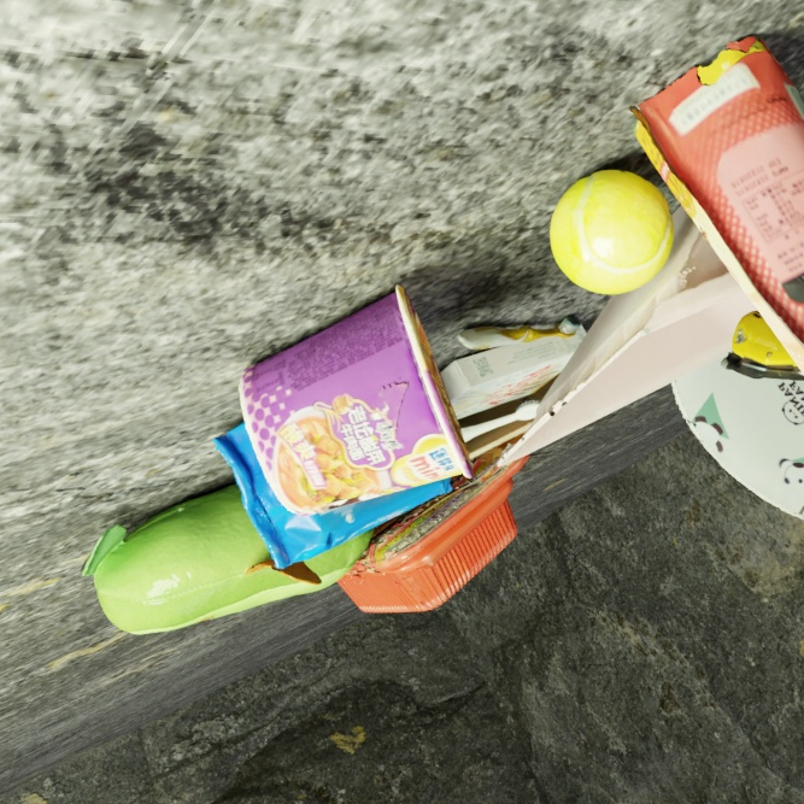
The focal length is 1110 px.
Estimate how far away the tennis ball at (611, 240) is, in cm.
58.4
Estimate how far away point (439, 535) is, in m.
0.875
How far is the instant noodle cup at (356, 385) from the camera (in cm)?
58.7
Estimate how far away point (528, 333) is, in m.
0.808
